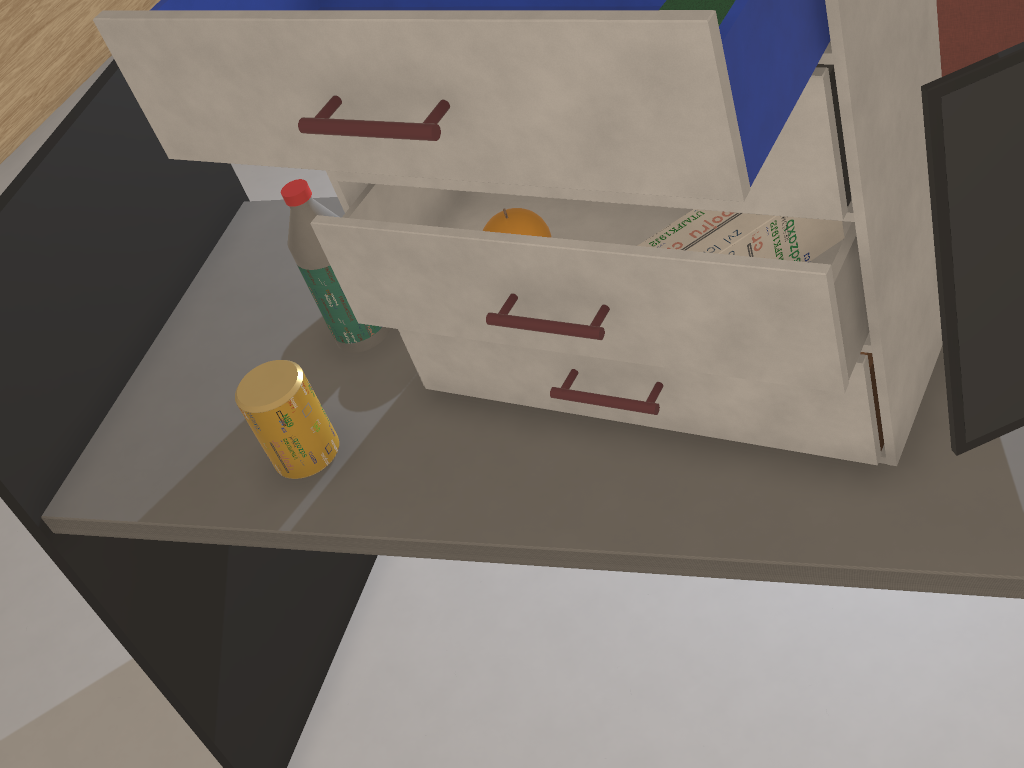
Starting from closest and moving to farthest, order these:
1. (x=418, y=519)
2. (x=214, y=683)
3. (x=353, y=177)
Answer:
(x=353, y=177) → (x=418, y=519) → (x=214, y=683)

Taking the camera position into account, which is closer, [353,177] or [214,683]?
[353,177]

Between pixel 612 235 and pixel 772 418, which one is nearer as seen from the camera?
pixel 772 418

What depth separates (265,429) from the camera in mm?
1349

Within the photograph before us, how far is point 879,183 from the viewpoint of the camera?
3.371 feet

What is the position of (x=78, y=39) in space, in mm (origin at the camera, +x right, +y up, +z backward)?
(-1213, 964, -3749)

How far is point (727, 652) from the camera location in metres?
1.874

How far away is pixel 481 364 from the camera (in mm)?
1354

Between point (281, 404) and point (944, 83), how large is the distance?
722mm

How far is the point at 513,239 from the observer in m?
1.125

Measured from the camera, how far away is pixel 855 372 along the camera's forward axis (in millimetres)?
1117

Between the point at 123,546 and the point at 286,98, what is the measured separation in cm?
82.4

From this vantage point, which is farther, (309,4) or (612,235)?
(612,235)

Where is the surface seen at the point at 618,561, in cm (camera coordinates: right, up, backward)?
(9.7, -16.2, -122.5)

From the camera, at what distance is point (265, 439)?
4.472 feet

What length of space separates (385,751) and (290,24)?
127.7 centimetres

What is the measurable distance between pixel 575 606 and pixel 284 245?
700 mm

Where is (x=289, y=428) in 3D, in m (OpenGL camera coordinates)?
(-0.224, -0.045, -1.350)

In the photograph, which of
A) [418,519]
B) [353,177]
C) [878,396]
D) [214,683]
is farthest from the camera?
[214,683]

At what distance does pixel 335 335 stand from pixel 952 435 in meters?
0.713

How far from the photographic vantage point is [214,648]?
177.6 centimetres

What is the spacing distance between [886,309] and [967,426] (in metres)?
0.114

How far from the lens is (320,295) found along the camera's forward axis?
4.832 feet
